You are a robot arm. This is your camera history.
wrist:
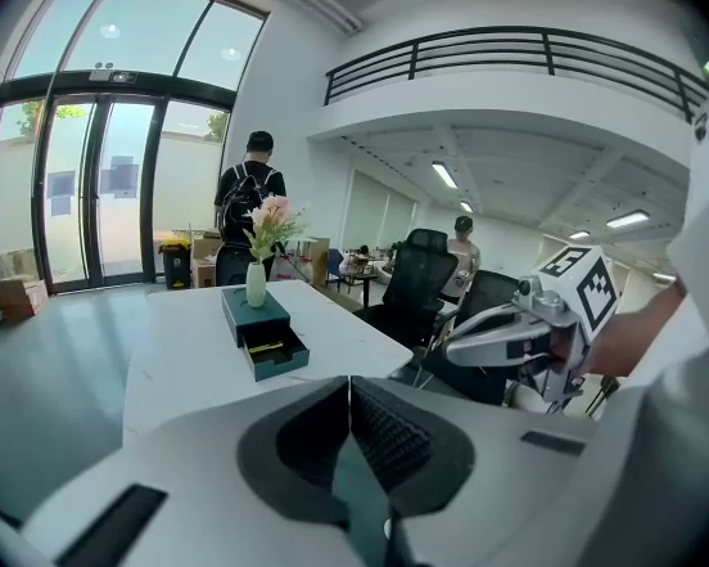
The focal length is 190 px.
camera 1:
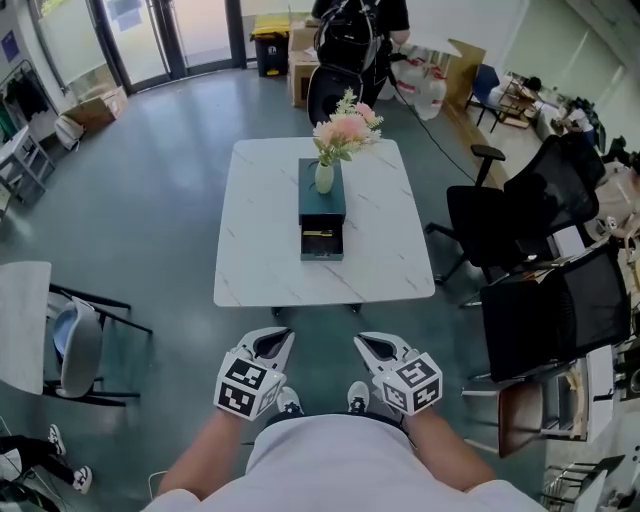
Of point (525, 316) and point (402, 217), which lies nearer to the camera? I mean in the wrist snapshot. Point (525, 316) sits closer.
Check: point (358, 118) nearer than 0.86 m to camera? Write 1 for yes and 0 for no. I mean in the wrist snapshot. 0
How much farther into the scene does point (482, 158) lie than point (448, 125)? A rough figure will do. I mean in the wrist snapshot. Something like 0.5 m.
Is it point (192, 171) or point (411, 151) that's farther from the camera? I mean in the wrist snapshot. Point (411, 151) is further away.
